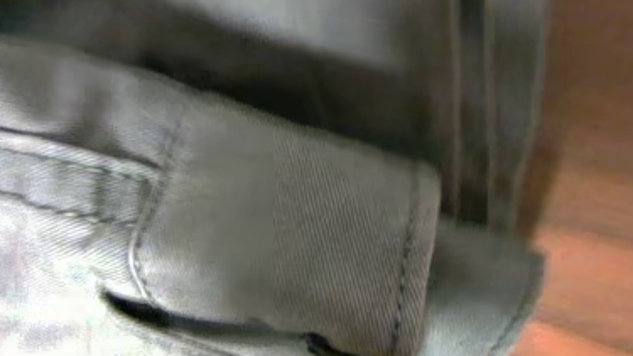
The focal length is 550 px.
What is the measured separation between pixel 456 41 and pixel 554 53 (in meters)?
0.023

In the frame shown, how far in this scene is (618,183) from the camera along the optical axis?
12.9 cm

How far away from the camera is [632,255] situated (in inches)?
5.24

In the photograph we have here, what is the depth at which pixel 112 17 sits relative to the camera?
137 millimetres

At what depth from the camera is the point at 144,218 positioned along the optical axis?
117 millimetres

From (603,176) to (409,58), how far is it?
0.057 metres

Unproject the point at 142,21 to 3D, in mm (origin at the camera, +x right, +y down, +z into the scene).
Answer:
(-40, -37, 136)

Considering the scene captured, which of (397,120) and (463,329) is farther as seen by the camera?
(397,120)

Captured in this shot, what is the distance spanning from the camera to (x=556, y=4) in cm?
12.2

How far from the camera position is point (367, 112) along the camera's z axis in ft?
0.435

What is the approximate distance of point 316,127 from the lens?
136 millimetres

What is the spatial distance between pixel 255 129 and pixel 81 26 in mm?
55

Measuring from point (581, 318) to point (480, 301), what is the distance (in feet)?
0.160

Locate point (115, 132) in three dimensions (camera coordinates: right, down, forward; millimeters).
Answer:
(-41, -9, 118)

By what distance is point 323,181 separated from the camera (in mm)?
111

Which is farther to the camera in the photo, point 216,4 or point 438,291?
point 216,4

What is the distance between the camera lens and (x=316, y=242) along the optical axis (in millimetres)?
109

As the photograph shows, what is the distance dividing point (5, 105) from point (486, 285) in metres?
0.107

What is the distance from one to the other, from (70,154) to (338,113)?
0.059 metres

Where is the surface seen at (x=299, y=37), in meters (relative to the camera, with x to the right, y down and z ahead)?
(-0.003, -0.032, 0.131)

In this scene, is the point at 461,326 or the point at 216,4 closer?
the point at 461,326
